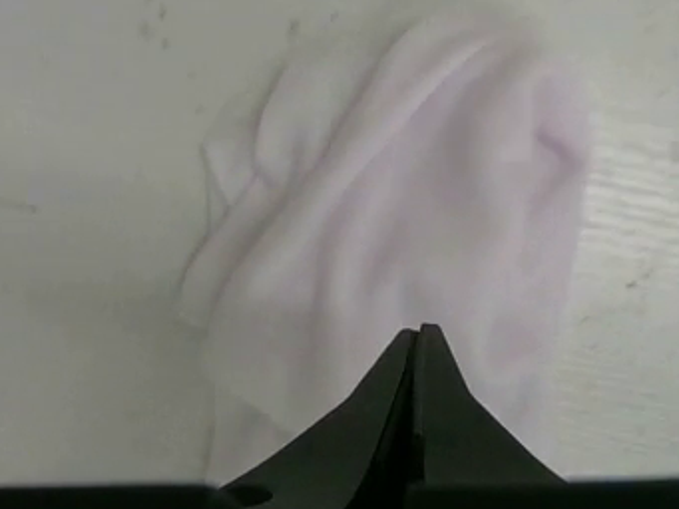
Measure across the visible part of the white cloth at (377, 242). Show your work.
Real size ≈ 12.1 cm
Opposite edges: (193, 257), (578, 226)
Apparent size = √((578 - 193)² + (257 - 226)²) = 386 px
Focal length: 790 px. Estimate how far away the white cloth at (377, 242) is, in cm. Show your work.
Distance = focal length · real size / apparent size = 790 · 12.1 / 386 = 24.8 cm
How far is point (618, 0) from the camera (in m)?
0.251
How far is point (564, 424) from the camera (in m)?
0.254
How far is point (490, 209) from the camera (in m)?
0.248
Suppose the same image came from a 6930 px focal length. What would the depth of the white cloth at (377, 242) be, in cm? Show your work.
Distance = focal length · real size / apparent size = 6930 · 12.1 / 386 = 217.2 cm
